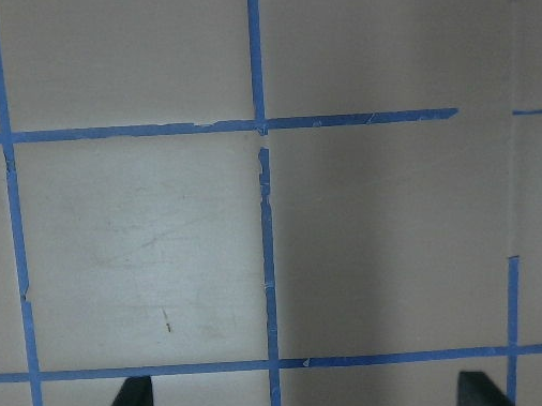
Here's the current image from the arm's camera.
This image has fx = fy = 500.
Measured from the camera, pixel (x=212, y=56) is 0.456 meters away.
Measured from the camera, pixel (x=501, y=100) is 0.467 meters away.
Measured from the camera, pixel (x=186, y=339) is 0.495 meters away.
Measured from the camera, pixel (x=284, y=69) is 0.459 meters away.
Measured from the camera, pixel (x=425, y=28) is 0.456 meters away.
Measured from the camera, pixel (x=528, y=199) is 0.481 meters away.
